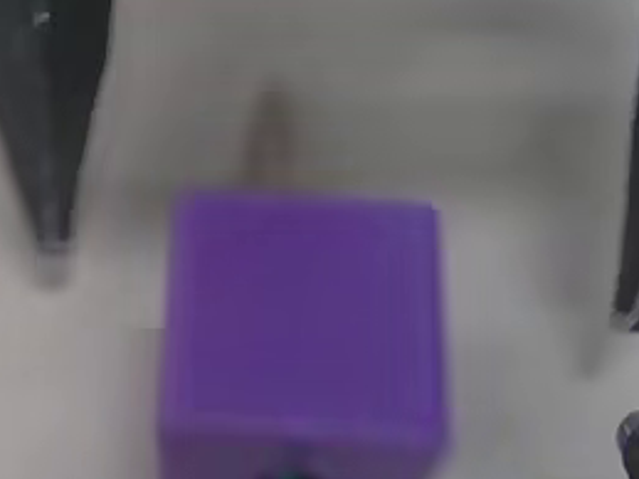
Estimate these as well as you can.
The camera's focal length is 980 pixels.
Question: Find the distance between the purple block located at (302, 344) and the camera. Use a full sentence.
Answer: The camera sees the purple block located at (302, 344) at a depth of 9.7 cm.

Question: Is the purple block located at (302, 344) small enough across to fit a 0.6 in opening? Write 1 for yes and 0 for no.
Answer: 0

